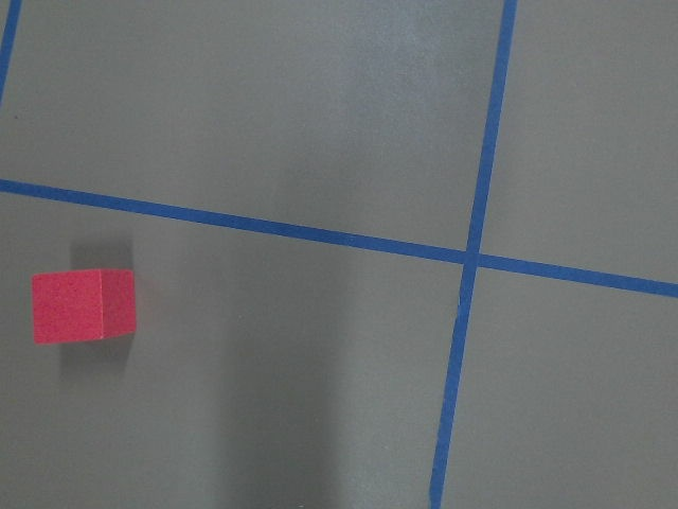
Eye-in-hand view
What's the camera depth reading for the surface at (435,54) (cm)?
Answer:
Close to 38.5 cm.
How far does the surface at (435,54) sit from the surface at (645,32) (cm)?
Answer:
Somewhere around 16.3 cm.
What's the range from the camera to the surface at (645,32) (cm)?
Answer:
37.7 cm, roughly.
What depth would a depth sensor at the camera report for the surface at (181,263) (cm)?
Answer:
I'd say 38.8 cm.
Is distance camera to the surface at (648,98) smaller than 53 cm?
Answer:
yep
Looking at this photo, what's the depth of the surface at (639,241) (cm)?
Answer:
Depth: 37.2 cm.
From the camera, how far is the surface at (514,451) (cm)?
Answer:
Depth: 37.0 cm.
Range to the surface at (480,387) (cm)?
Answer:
Close to 37.3 cm.
